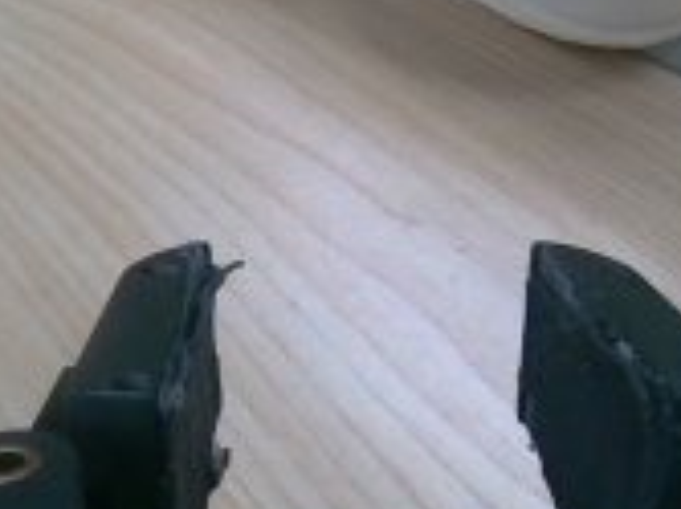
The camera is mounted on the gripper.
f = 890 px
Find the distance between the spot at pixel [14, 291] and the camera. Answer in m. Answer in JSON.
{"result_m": 0.225}

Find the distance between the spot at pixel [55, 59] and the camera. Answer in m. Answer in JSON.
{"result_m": 0.263}

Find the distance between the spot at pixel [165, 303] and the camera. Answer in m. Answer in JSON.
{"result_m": 0.091}

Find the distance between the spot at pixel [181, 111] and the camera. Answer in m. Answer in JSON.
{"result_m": 0.243}

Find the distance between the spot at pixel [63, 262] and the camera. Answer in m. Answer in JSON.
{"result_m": 0.226}

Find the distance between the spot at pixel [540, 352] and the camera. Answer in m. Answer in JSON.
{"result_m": 0.106}

